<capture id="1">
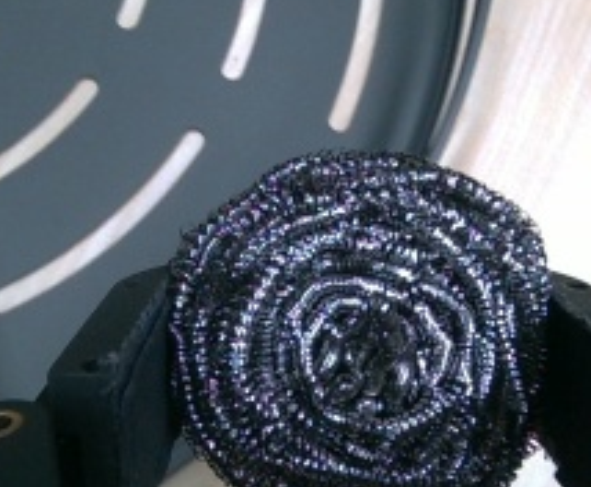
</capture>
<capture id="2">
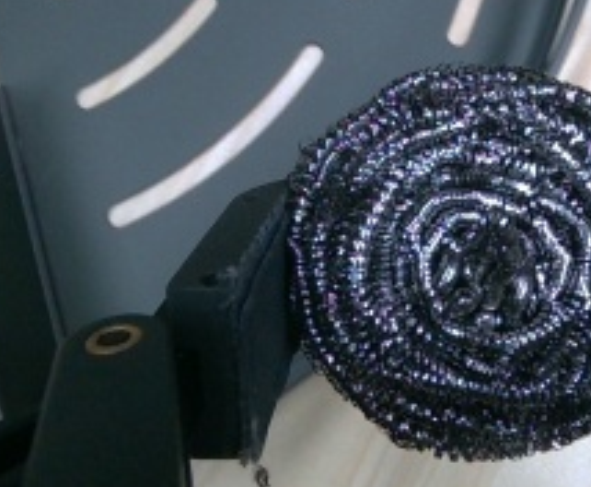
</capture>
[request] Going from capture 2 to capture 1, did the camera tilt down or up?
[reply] Up
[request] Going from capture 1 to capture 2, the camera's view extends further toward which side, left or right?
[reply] Left
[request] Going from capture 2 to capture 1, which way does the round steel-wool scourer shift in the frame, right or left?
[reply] Left
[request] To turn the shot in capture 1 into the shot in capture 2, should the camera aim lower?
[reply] Yes
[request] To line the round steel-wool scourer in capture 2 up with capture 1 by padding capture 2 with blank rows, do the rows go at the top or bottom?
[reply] Top
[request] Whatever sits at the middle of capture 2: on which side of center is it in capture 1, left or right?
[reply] Left
